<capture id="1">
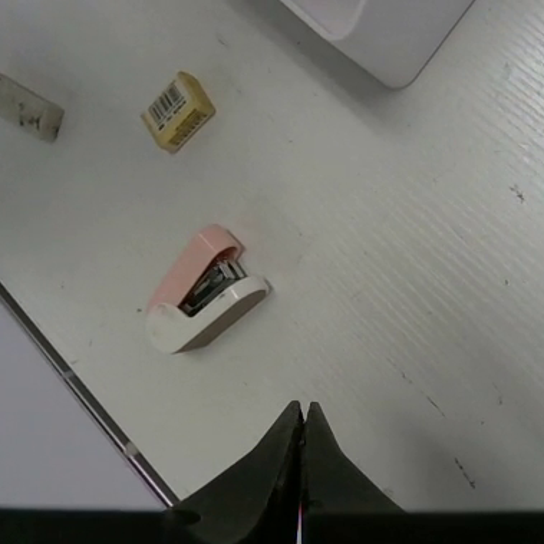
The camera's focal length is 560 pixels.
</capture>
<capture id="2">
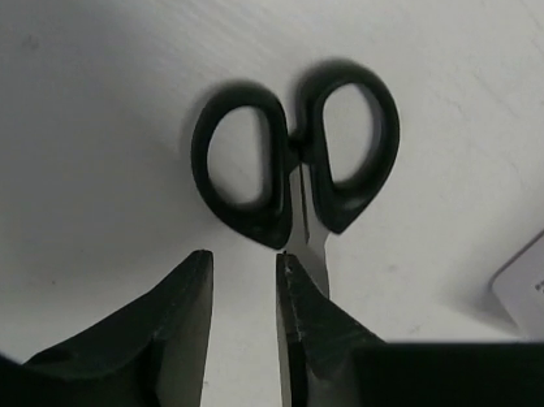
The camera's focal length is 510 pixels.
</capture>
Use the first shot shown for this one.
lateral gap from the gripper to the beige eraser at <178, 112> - Left by 6.8 centimetres
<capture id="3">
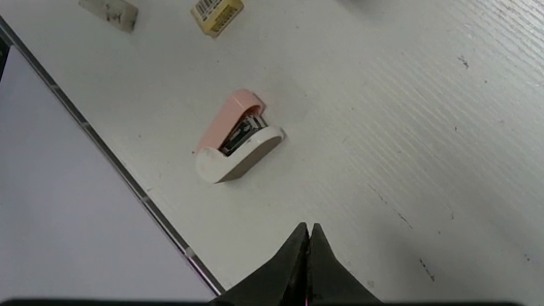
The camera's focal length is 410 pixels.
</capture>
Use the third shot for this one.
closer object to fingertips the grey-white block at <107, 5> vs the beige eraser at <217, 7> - The beige eraser
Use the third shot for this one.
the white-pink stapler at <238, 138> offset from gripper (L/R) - Left by 5.4 centimetres
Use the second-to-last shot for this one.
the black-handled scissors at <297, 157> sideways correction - Right by 1.6 centimetres
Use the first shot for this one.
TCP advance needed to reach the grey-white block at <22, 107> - 22.6 centimetres
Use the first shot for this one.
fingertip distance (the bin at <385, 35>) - 13.6 centimetres
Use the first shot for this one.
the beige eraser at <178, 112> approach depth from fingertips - 18.3 centimetres
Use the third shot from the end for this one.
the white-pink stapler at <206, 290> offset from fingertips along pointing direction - 11.7 centimetres
